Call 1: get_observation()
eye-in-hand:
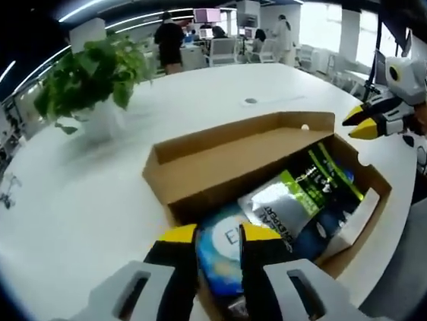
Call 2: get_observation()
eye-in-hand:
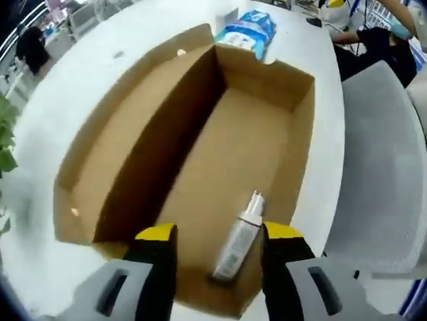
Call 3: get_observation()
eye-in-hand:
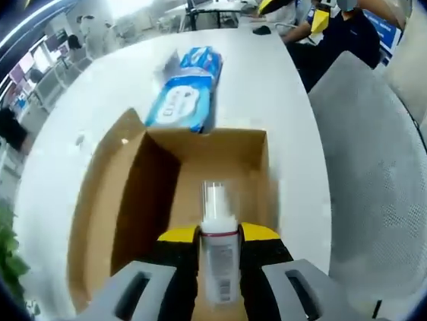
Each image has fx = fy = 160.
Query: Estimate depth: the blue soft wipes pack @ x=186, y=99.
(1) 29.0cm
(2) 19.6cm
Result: 1
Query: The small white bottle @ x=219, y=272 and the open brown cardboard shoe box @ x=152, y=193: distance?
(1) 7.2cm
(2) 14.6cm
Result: 2
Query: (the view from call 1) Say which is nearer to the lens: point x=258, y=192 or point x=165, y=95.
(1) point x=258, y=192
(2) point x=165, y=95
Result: 1
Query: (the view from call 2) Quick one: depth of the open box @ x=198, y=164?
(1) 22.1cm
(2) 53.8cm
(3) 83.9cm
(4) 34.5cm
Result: 1
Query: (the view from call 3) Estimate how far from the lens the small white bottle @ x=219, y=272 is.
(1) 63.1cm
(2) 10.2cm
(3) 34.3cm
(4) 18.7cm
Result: 2
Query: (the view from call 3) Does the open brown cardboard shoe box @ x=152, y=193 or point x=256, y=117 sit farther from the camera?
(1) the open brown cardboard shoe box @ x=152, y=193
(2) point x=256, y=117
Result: 2
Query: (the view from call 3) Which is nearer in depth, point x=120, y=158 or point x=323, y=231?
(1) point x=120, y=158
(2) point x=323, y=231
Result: 2
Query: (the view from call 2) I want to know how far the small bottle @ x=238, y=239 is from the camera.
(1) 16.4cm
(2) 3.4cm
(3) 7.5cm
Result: 1
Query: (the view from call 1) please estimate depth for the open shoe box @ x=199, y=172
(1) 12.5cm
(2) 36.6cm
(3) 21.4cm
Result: 3
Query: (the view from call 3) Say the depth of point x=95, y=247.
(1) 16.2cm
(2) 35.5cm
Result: 1
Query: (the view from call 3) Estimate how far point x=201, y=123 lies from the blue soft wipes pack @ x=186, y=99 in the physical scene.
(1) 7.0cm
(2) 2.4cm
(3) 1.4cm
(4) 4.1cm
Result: 1
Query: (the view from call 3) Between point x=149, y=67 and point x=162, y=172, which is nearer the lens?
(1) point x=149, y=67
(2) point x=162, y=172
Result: 2
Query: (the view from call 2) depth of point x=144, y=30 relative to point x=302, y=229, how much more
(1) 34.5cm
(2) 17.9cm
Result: 2
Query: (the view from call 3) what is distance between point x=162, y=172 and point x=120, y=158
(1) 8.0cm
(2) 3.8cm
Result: 1
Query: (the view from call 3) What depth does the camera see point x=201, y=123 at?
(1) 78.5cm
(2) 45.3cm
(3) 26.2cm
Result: 3
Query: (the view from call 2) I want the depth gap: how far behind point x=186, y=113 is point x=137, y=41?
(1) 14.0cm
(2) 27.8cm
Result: 1
